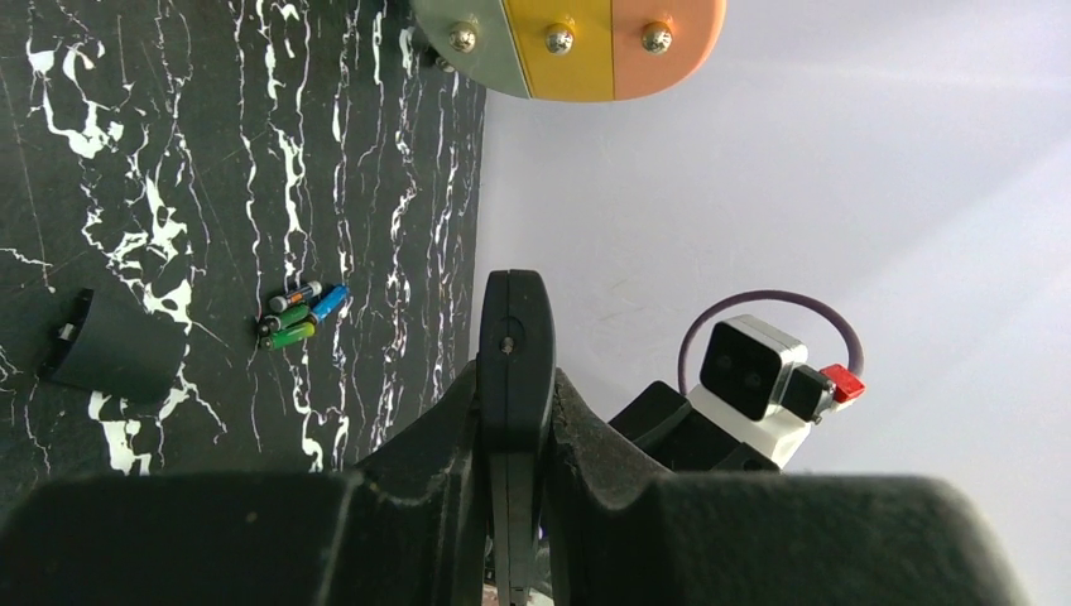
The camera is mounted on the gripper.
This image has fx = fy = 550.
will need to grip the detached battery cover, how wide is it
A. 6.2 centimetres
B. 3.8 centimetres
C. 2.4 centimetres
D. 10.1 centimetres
B. 3.8 centimetres
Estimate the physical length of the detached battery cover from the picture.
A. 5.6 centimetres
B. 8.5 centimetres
A. 5.6 centimetres
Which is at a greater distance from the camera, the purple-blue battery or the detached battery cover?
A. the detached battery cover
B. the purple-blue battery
B. the purple-blue battery
